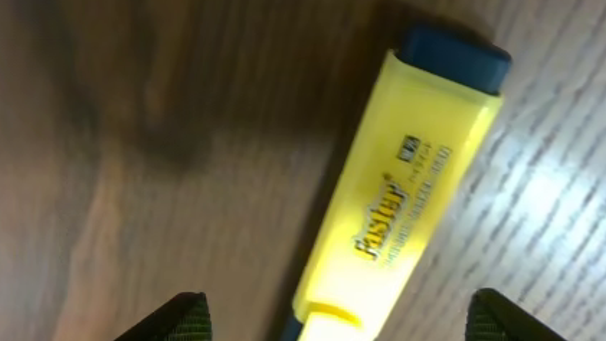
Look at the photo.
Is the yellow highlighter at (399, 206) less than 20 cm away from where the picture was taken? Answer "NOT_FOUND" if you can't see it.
Yes

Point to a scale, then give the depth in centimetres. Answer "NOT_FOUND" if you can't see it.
NOT_FOUND

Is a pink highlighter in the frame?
No

